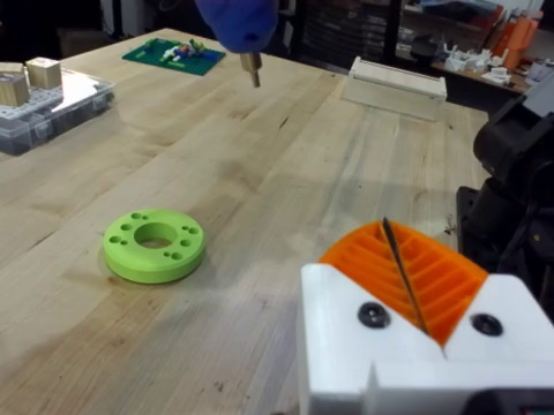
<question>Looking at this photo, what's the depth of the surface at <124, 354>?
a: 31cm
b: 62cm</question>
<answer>a</answer>
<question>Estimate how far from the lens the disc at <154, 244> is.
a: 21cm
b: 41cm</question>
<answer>b</answer>
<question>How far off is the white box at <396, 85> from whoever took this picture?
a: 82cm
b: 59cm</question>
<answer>a</answer>
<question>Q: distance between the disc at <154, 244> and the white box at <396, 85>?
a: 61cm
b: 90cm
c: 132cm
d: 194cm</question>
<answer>a</answer>
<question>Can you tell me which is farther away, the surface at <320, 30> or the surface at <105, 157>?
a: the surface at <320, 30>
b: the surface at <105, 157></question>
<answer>a</answer>
